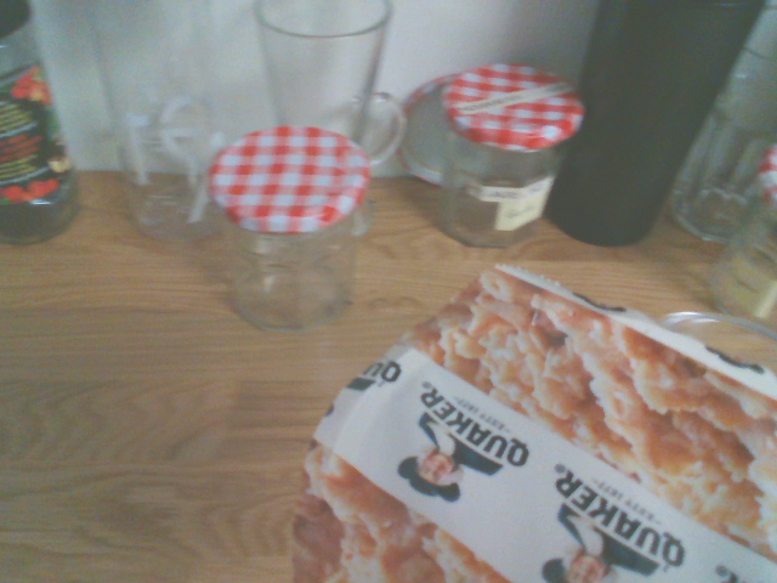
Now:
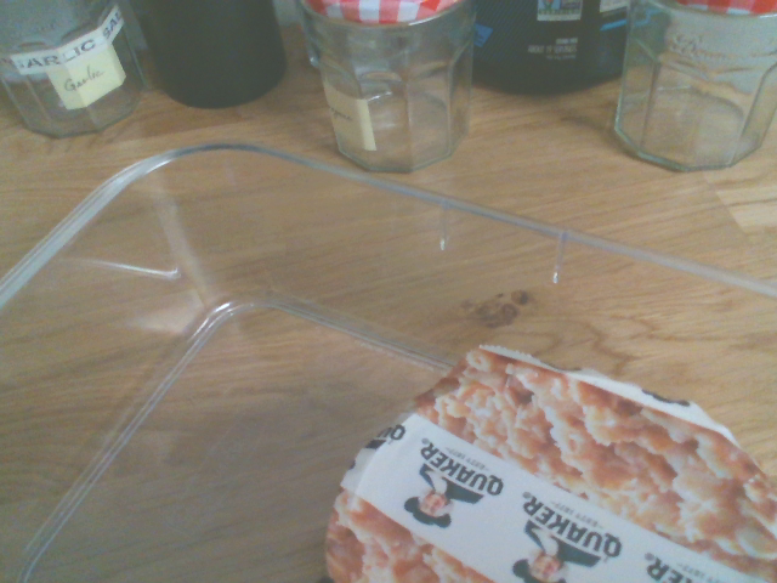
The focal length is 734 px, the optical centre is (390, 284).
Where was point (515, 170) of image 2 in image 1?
out of view
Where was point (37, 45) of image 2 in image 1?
[502, 181]
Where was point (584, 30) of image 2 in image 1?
out of view
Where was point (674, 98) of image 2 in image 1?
out of view
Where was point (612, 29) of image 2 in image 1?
out of view
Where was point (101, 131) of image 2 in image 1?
[503, 247]
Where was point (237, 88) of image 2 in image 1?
[622, 233]
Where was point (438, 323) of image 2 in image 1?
out of view
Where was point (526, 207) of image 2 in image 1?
out of view
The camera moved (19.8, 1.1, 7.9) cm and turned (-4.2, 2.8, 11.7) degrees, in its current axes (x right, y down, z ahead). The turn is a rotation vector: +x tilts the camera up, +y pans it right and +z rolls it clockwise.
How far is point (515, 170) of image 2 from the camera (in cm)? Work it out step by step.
In image 1: out of view, so can't triangulate
Depth ≈ 36.0 cm
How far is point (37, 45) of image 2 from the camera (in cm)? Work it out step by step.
In image 1: (502, 181)
Lens distortion: small
Without the rotation = (502, 181) rotated by (4.2, -2.8, -11.7) degrees = (438, 109)
Disparity in x = 438 - 37 = 401 px
Pixels from centre = 438 - 390 = 48 px
Depth = (focal length × move right - pixels from centre × move ahead) / disparity = (734 × 19.8 - 48 × 7.9) / 401 = (14533.2 - 379.2) / 401 = 14154 / 401 = 35.3 cm
